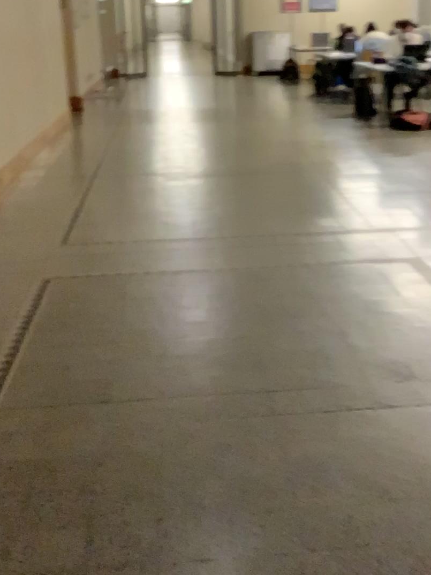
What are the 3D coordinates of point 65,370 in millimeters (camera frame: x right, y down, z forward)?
(-602, 331, 3546)

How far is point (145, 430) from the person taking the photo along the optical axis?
3029 mm

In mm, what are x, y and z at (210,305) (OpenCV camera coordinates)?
(-25, 89, 4230)

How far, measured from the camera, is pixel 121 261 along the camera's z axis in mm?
4943

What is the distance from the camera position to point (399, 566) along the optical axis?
2.26m

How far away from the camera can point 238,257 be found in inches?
195

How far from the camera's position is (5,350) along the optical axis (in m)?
3.78

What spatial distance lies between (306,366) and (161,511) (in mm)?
1136

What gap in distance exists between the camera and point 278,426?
302 centimetres

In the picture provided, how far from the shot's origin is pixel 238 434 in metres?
2.97

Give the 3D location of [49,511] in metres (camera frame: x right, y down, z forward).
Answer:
(-0.48, 0.64, 2.58)

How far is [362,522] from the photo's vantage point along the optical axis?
2.45 metres

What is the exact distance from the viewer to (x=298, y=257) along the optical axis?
4931mm
